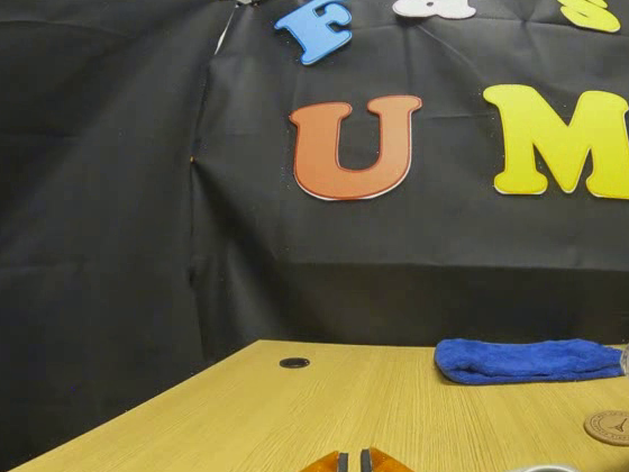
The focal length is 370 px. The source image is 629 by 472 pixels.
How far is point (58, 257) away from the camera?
0.595 m

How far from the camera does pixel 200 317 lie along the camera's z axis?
0.828 metres

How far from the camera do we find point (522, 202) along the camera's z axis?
23.96 inches

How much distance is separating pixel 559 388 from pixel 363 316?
41.9 centimetres

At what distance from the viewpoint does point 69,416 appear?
533mm

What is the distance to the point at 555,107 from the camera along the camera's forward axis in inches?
23.40

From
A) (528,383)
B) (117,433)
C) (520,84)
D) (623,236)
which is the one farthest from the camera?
(520,84)

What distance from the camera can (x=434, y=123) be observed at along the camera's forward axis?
0.712 metres

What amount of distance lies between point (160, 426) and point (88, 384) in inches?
16.20

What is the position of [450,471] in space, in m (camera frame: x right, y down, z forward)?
(0.115, 0.223, 0.226)

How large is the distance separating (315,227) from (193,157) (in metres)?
0.388

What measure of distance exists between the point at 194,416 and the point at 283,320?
1.412ft

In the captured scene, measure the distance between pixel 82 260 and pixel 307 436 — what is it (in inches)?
23.69

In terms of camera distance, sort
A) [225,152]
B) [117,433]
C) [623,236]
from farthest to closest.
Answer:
[225,152]
[623,236]
[117,433]

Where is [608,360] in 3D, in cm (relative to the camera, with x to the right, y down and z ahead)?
(44.2, 18.6, 37.5)

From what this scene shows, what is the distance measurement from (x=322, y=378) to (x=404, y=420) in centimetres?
18.8

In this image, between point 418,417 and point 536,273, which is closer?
point 418,417

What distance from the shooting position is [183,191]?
0.844 metres

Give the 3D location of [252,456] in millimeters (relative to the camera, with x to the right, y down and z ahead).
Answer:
(-65, 228, 272)

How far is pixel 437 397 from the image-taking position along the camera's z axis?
1.312 ft

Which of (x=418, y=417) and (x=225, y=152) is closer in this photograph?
(x=418, y=417)

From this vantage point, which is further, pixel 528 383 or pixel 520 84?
pixel 520 84

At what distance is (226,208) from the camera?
842 mm
